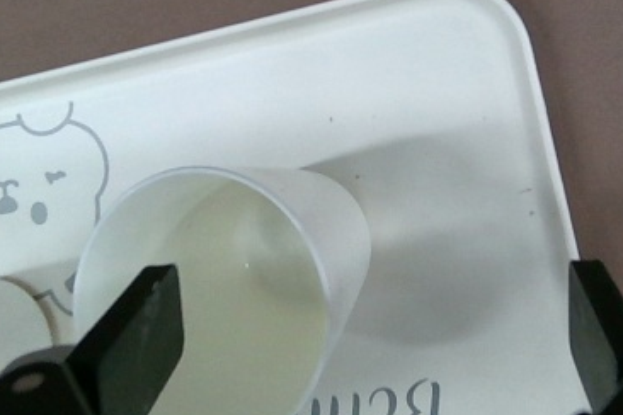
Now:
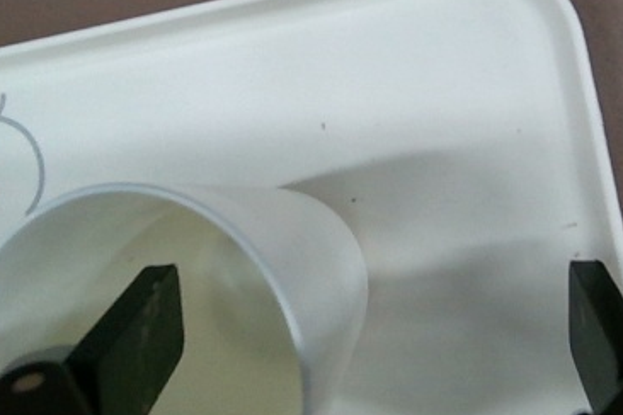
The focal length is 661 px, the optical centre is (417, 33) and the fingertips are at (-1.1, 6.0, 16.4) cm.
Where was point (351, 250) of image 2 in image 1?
[357, 216]
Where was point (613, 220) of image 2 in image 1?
[556, 185]
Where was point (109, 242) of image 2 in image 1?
[175, 214]
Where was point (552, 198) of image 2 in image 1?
[511, 170]
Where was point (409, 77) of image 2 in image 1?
[397, 79]
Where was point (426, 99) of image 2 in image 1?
[411, 96]
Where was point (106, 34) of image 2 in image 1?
[152, 53]
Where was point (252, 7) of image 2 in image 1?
[270, 28]
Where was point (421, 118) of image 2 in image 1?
[408, 111]
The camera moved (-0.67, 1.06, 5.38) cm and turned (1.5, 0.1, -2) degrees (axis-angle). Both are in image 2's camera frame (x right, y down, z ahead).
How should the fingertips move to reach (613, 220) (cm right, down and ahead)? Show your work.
In image 1: (556, 185)
Lens distortion: small
Corrected for the turn = (556, 185) rotated by (-1.5, -0.1, 2) degrees = (550, 208)
Shift in x = 550 - 613 = -63 px
Pixels from centre = 550 - 417 = 133 px
Depth = (focal length · move right - pixels from centre · move ahead) / shift = (661 · (-0.67) - 133 · 5.38) / (-63) = (-442.87 - 715.54) / (-63) = -1158.41 / (-63) = 18.4 cm
Right of the camera = (x - centre x) · depth / focal length = (613 - 417) · 18.4 / 661 = 5.5 cm
Down from the camera = (y - centre y) · depth / focal length = (220 - 33) · 18.4 / 661 = 5.2 cm
Offset = (right, down, depth) - fingertips = (5.5, 5.2, 18.4) - (-1.1, 6.0, 16.4) = (6.6, -0.8, 2.0) cm
Between the fingers? no
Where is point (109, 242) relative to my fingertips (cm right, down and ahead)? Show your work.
In image 1: (175, 214)
Lens distortion: small
Corrected for the turn = (175, 214) rotated by (-1.5, -0.1, 2) degrees = (165, 224)
Shift in x = 165 - 109 = 56 px
Pixels from centre = 165 - 417 = -252 px
Depth = (focal length · move right - pixels from centre · move ahead) / shift = (661 · (-0.67) - (-252) · 5.38) / 56 = (-442.87 - (-1355.76)) / 56 = 912.89 / 56 = 16.3 cm
Right of the camera = (x - centre x) · depth / focal length = (109 - 417) · 16.3 / 661 = -7.6 cm
Down from the camera = (y - centre y) · depth / focal length = (242 - 33) · 16.3 / 661 = 5.2 cm
Offset = (right, down, depth) - fingertips = (-7.6, 5.2, 16.3) - (-1.1, 6.0, 16.4) = (-6.5, -0.8, -0.1) cm
Between the fingers? no
